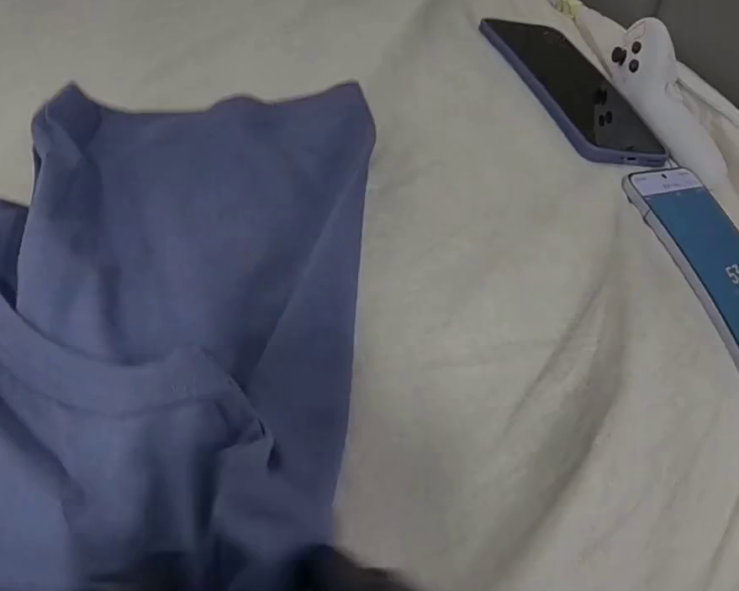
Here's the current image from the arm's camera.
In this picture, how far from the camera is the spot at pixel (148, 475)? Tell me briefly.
15.5 cm, roughly.
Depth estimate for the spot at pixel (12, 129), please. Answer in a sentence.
The depth is 20.8 cm.
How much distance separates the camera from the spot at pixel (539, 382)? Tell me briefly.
Depth: 17.2 cm.
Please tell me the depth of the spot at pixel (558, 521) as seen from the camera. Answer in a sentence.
It's about 14.2 cm away.
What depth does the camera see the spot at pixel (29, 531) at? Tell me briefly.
Maybe 13.8 cm.
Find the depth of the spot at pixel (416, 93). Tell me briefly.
Roughly 26.7 cm from the viewpoint.
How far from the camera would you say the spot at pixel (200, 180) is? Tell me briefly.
23.4 cm.
